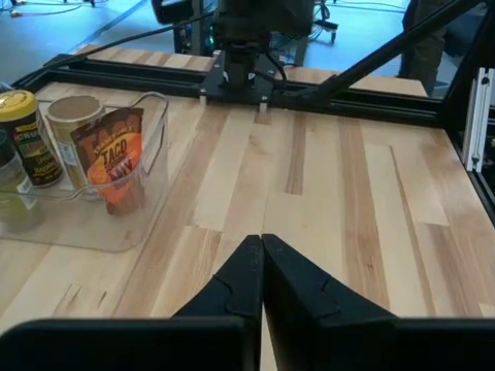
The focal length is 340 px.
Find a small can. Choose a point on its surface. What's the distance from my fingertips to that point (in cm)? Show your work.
Where the fingertips would meet: at (265, 247), depth ≈ 11.0 cm
Small can: at (15, 116), depth ≈ 35.7 cm
Ahead = object depth - fingertip depth = 35.7 - 11.0 = 24.7 cm
Right of the fingertips ≈ -24.5 cm
Down from the fingertips ≈ -9.6 cm
Distance = √(ahead² + right² + down²) = √(24.7² + (-24.5)² + (-9.6)²) = 36.1 cm
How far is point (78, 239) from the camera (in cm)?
35.0
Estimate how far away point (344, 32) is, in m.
3.205
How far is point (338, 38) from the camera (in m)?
3.078
